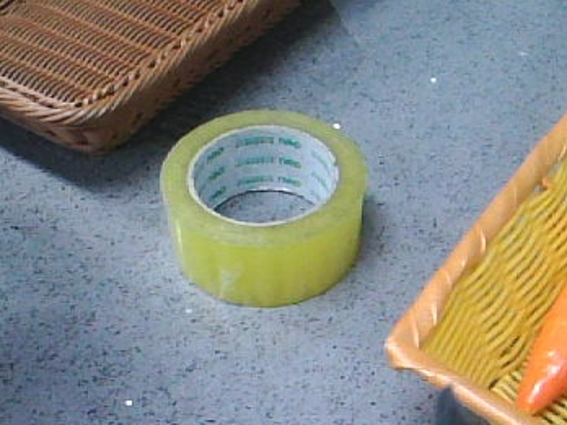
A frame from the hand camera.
Does the gap between the lens and point (357, 67) exceed 1 m? True or false?
false
What is the depth value of point (416, 70)? A rough figure will do.
0.58 m
Estimate the distance that separates point (254, 188) and point (357, 67). A rough figure will do.
0.14 m
What's the distance from my viewpoint to point (360, 148)? A rough figure will do.
0.52 m
distance from camera to point (533, 43)? A rough figure will do.
0.61 m
